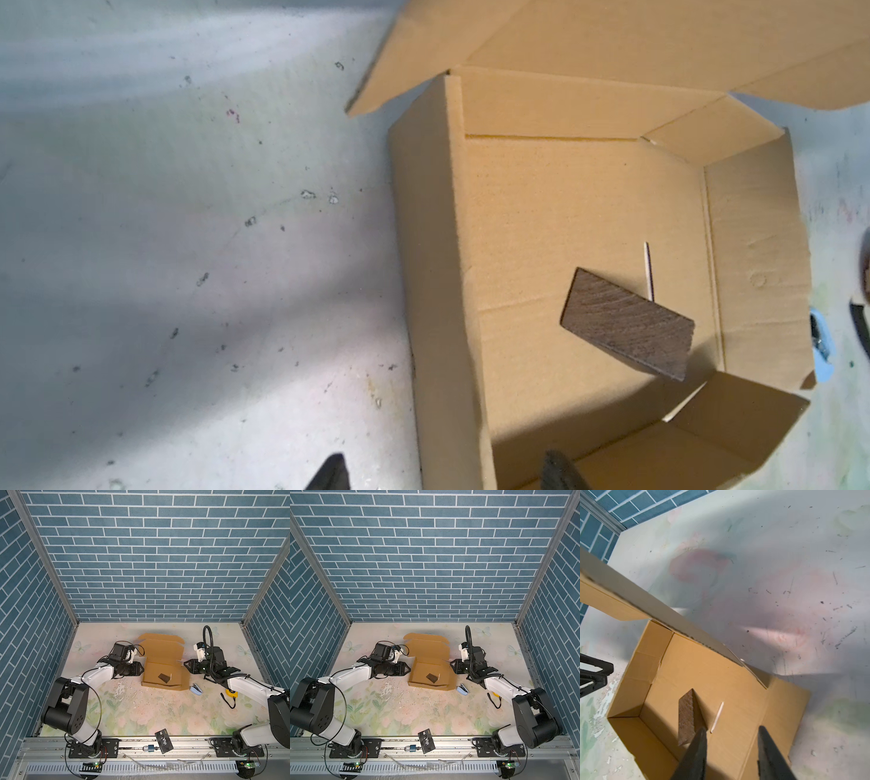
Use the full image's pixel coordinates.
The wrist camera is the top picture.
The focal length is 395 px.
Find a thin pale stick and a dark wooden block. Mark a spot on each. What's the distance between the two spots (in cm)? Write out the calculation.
Thin pale stick: pixel (649, 277), depth ≈ 22.6 cm
Dark wooden block: pixel (627, 328), depth ≈ 20.1 cm
Offset across the image ≈ 3.3 cm
Depth offset = 22.6 - 20.1 = 2.5 cm
Straight-line distance = √(offset across the image² + depth offset²) = √(3.3² + 2.5²) = 4.1 cm
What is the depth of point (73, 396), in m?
0.114
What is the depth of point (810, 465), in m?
0.307
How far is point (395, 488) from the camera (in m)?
0.154
